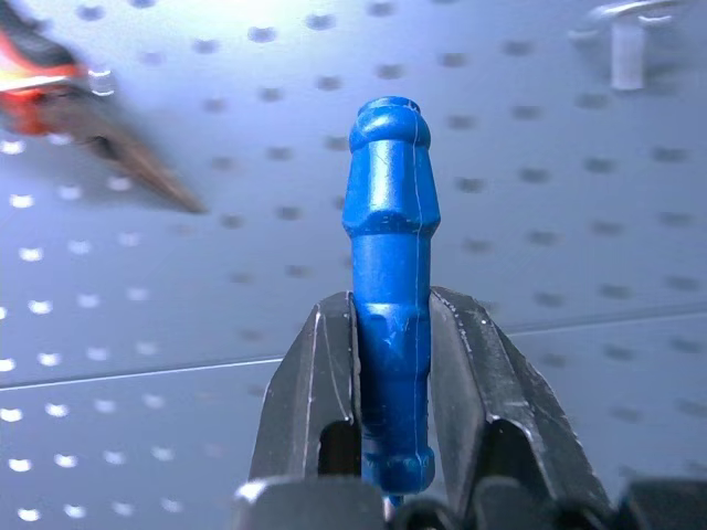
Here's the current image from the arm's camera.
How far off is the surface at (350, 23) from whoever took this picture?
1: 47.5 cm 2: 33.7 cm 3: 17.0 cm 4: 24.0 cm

3: 17.0 cm

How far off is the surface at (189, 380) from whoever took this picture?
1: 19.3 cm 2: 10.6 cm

1: 19.3 cm

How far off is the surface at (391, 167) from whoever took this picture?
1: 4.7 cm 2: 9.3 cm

2: 9.3 cm

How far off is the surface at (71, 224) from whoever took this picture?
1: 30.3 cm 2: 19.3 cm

2: 19.3 cm

